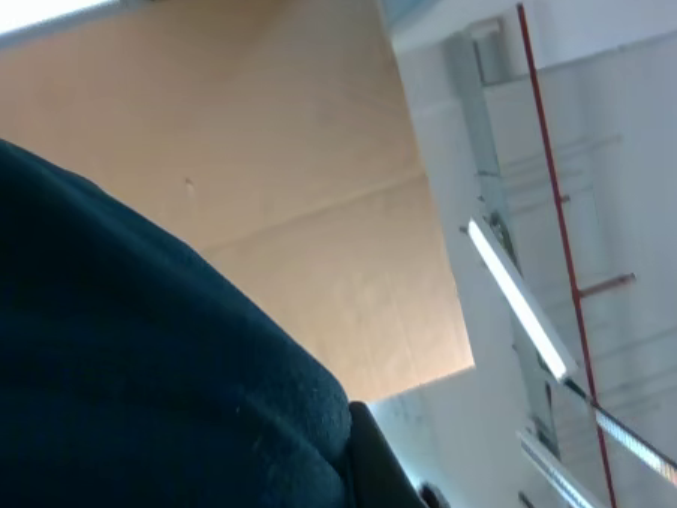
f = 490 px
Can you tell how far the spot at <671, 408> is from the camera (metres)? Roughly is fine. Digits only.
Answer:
3.6
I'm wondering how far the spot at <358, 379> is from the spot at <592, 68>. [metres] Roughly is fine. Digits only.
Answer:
2.9
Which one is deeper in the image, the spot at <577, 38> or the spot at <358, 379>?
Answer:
spot at <577, 38>
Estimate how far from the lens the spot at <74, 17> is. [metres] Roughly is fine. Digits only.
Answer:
0.7
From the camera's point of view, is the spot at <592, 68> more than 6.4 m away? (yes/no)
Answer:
no
